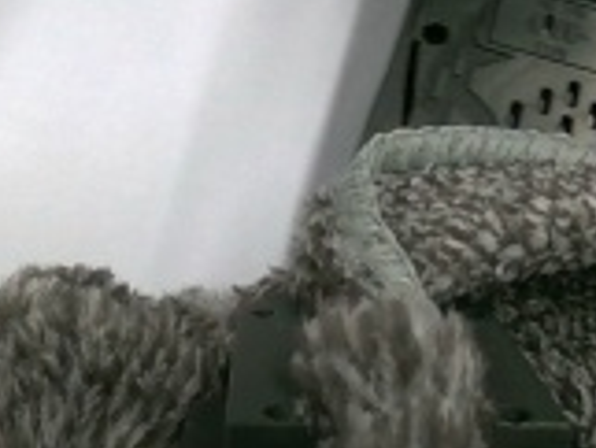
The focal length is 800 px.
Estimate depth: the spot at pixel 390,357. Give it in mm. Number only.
72
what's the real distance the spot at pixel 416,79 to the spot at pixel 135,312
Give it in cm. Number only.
7.3
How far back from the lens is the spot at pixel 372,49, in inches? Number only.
7.6
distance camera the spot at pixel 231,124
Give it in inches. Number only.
6.9
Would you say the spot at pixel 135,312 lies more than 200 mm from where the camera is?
No.
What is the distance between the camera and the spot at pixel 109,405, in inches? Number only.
3.5
